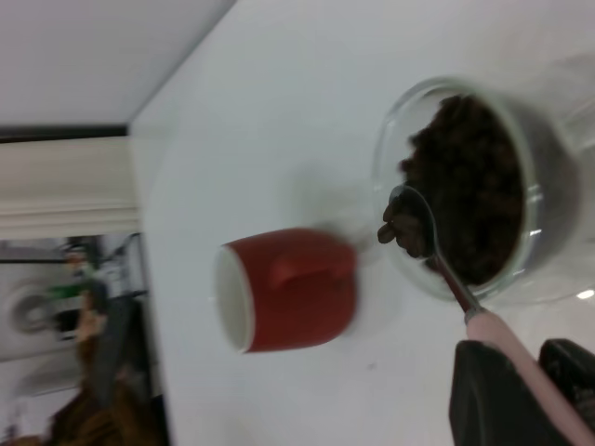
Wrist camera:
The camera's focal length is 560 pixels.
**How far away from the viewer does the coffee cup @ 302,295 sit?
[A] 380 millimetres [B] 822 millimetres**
A

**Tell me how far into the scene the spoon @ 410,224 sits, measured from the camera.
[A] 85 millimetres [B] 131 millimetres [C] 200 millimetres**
C

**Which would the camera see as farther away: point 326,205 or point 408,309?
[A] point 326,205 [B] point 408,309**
A

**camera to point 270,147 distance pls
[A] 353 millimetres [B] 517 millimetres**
B

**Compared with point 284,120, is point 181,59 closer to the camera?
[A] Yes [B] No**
B

